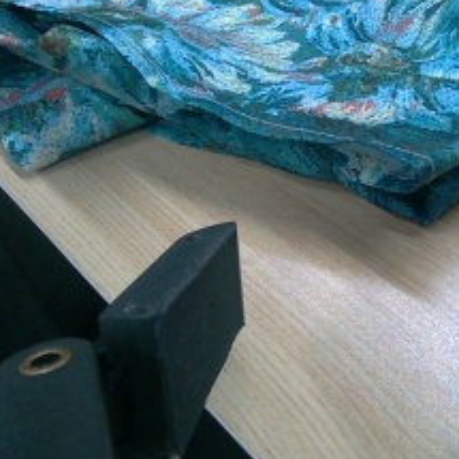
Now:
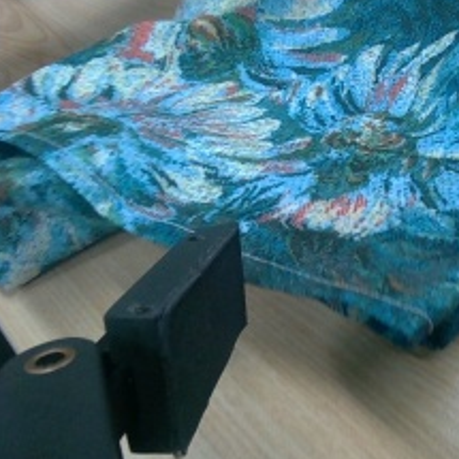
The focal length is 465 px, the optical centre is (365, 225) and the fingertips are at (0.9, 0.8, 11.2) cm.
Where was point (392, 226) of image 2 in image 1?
[399, 120]
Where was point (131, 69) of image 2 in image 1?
out of view
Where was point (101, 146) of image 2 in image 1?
[148, 34]
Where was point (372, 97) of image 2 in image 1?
[381, 30]
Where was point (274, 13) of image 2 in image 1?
out of view
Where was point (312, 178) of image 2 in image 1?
[329, 87]
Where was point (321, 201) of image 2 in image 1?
[337, 102]
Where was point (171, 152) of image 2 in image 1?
[208, 51]
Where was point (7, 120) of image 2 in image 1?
[55, 2]
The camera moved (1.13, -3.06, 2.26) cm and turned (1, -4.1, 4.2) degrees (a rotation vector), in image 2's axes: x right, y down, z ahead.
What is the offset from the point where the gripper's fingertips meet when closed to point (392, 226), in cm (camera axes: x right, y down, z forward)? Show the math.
Same point in image 1: (399, 120)
Lens distortion: small
With the camera's turn undone = (399, 120) rotated by (-1, 4.1, -4.2) degrees = (425, 124)
Shift in y = 124 − 226 = -102 px
Pixels from centre = 124 − 225 = -101 px
Depth = (focal length × move down − pixels from centre × move ahead) ÷ shift = (465 × (-3.06) − (-101) × 2.26) ÷ (-102) = (-1422.9 − (-228.26)) ÷ (-102) = -1194.64 ÷ (-102) = 11.7 cm
Right of the camera = (x − centre x) × depth ÷ focal length = (392 − 365) × 11.7 ÷ 465 = 0.7 cm
Down from the camera = (y − centre y) × depth ÷ focal length = (226 − 225) × 11.7 ÷ 465 = 0.0 cm
From the fingertips = (right, down, depth) − fingertips = (0.7, 0.0, 11.7) − (0.9, 0.8, 11.2) = (-0.2, -0.8, 0.5) cm
Between the fingers? maybe
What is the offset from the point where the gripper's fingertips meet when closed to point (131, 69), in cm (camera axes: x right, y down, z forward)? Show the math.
Same point in image 1: out of view, so can't triangulate
Estimated depth ≈ 17.6 cm
Right of the camera = (x − centre x) × depth ÷ focal length = (131 − 365) × 17.6 ÷ 465 = -8.9 cm
Down from the camera = (y − centre y) × depth ÷ focal length = (69 − 225) × 17.6 ÷ 465 = -5.9 cm
From the fingertips = (right, down, depth) − fingertips = (-8.9, -5.9, 17.6) − (0.9, 0.8, 11.2) = (-9.8, -6.7, 6.4) cm
Between the fingers? no
